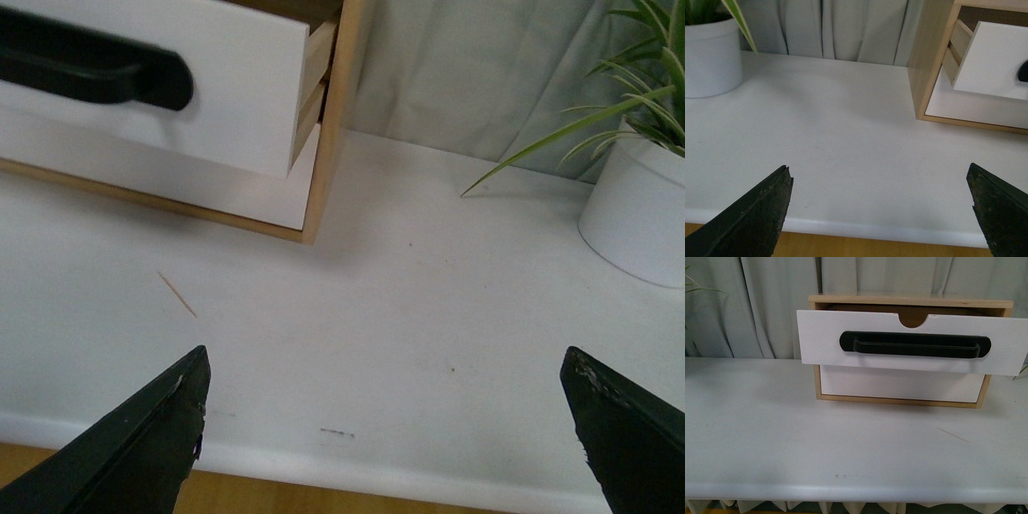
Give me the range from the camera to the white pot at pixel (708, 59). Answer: 37.8 cm.
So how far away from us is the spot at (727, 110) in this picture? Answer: 39.9 cm.
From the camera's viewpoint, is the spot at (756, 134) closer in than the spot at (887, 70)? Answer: Yes.
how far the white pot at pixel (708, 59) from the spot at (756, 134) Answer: 16.8 cm.
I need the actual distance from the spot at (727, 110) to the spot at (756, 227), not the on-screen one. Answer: 39.5 cm.
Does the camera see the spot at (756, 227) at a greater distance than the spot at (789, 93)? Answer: No.
